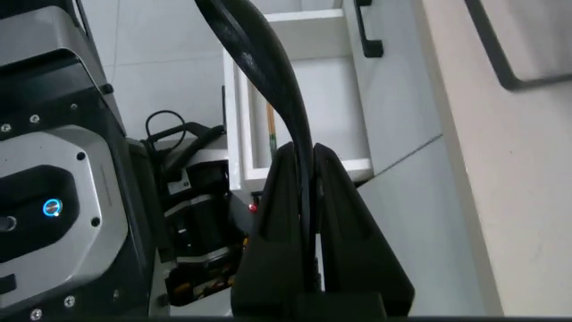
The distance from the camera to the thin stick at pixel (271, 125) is 64.8 centimetres.
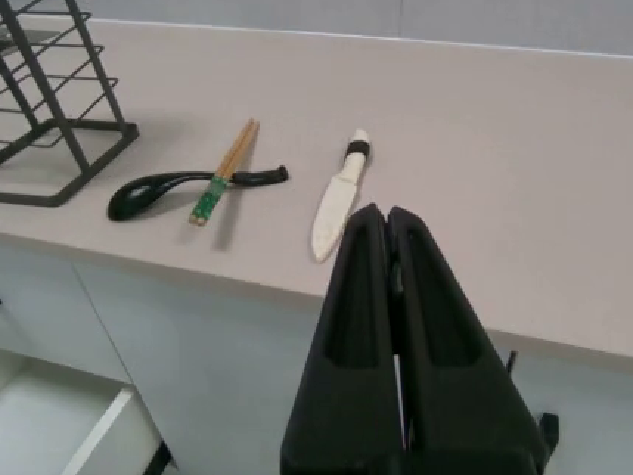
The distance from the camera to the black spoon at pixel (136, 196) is 43.4 centimetres.
